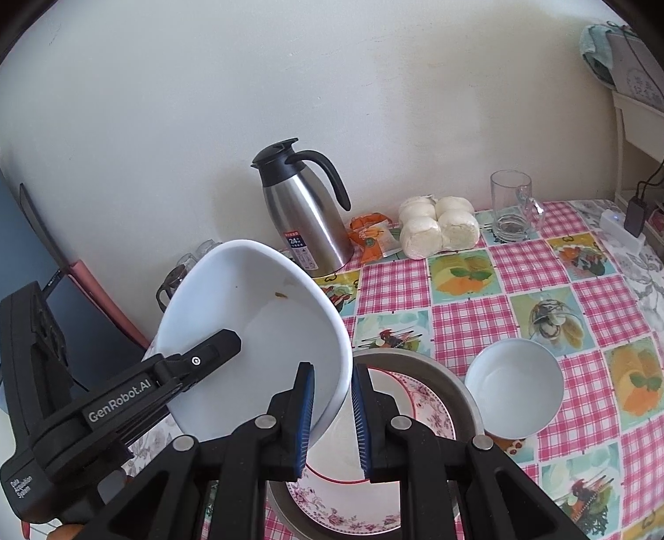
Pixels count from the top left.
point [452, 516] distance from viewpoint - 3.5 cm.
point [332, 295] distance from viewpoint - 50.7 cm.
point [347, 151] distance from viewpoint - 55.8 cm.
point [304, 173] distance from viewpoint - 47.7 cm.
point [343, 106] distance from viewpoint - 49.2 cm.
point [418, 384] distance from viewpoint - 25.4 cm.
